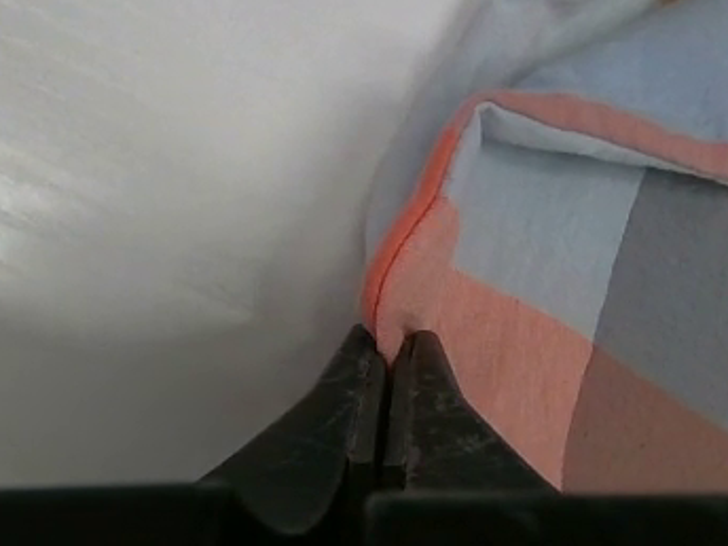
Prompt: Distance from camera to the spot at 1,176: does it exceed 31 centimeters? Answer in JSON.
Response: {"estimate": false}

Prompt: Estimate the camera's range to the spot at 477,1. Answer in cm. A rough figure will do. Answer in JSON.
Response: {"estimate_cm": 18}

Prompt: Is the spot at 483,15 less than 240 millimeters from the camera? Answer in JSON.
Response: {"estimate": true}

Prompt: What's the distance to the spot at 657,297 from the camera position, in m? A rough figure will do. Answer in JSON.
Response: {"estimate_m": 0.19}

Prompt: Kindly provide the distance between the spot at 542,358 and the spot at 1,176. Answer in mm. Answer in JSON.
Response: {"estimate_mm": 109}

